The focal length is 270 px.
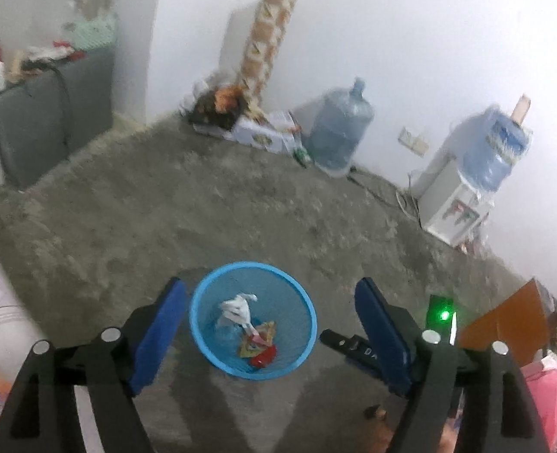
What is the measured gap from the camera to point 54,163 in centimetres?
75.2

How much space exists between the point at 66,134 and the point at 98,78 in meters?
0.26

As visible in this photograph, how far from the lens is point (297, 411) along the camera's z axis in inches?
22.15

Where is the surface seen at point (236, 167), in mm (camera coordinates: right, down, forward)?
(-176, -246, 1094)

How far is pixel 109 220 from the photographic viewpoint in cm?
73.4

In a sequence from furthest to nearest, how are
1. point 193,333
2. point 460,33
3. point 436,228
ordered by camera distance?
point 436,228
point 460,33
point 193,333

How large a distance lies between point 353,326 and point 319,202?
539 millimetres

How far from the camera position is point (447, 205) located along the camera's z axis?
113.3 centimetres

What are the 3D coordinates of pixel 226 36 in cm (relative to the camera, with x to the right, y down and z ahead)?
(-28.6, -106.3, 120.2)

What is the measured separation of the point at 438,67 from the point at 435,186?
63.2 cm

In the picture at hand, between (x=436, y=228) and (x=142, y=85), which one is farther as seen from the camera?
(x=436, y=228)

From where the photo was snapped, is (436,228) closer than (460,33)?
No

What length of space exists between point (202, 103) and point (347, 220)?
812 millimetres

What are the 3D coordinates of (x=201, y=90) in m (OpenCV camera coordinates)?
(-0.395, -0.704, 1.209)

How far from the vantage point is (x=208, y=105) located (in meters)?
1.05

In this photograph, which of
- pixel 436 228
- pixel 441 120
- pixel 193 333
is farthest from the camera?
pixel 436 228

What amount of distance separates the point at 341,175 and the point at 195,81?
0.94 m

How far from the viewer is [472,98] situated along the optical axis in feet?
3.12

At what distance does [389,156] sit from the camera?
52.90 inches

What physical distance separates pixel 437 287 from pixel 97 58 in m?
1.71

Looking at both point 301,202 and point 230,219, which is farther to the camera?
point 301,202

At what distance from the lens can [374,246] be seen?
104.8 cm

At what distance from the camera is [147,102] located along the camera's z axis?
1017mm
